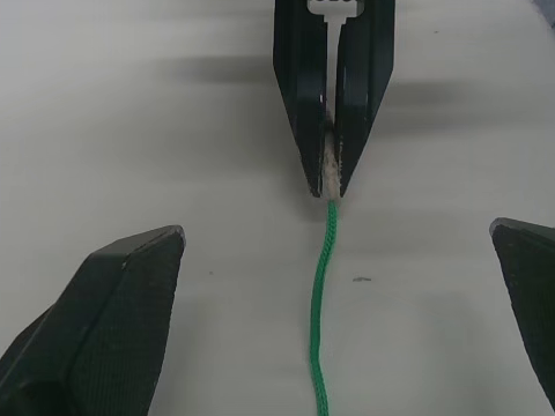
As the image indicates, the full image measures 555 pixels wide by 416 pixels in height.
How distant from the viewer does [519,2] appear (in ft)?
0.72

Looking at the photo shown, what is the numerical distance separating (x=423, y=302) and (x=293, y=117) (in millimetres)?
65

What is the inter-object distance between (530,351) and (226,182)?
109 millimetres

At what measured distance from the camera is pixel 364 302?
0.13m

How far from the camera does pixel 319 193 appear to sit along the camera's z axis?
0.15m

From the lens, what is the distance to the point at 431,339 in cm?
12.4

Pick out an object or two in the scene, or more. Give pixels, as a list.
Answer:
- lace (315, 346)

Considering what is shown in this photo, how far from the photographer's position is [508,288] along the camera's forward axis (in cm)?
9.3

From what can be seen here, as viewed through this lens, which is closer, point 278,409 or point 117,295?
point 117,295

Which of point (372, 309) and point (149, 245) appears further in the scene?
point (372, 309)

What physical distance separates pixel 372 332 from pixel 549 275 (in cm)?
6.0

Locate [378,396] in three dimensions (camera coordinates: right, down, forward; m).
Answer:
(0.027, 0.050, 0.119)

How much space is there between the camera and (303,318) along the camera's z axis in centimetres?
13.3

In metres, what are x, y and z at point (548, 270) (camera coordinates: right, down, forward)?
(0.047, 0.011, 0.077)

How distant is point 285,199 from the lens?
15.5 centimetres

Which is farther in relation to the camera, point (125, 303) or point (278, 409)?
point (278, 409)

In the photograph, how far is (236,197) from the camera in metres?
0.16

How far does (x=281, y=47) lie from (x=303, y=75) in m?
0.01
